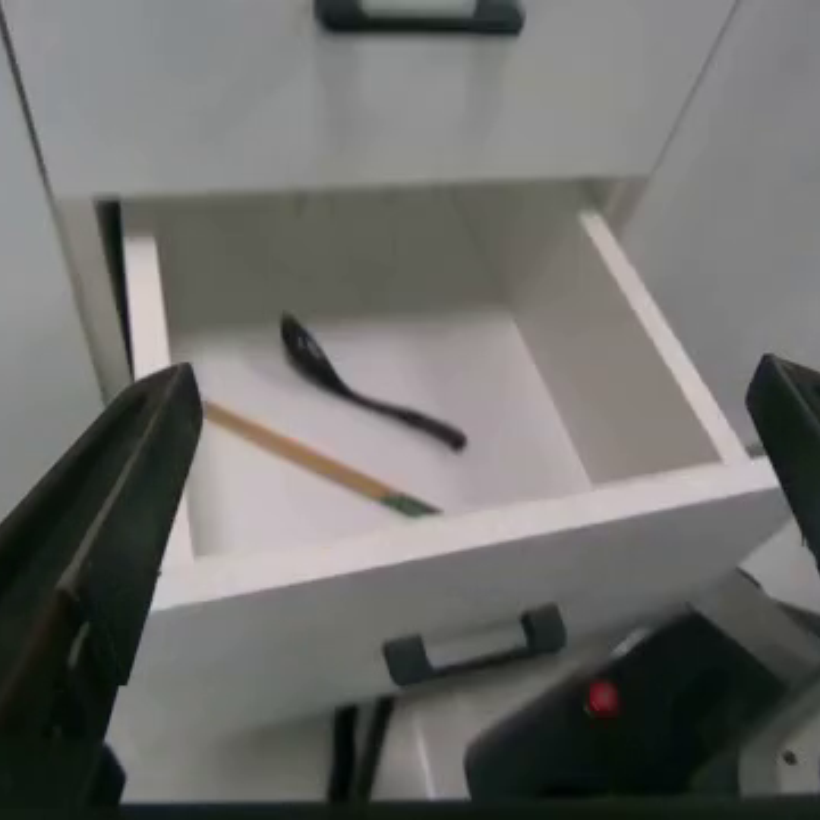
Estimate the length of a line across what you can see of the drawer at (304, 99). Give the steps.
Real size ≈ 37.1 cm
Edge pixels: (28, 99), (684, 99)
Size in pixels = 684 - 28 = 656 px
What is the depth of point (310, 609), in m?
0.34
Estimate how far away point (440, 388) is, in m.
0.55
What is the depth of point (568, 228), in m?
0.52
